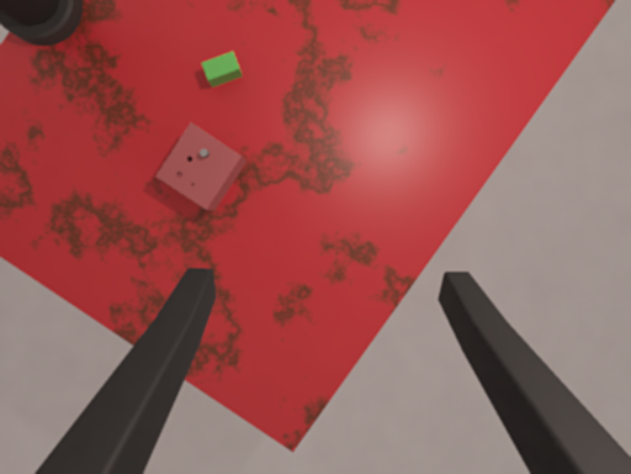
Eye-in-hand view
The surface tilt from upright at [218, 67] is 89°.
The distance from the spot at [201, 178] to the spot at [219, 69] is 122 millimetres.
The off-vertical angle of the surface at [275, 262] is 90°.
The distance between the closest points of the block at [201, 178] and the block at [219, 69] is 51 millimetres.
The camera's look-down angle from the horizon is 87°.
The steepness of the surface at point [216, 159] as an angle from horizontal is 1°.
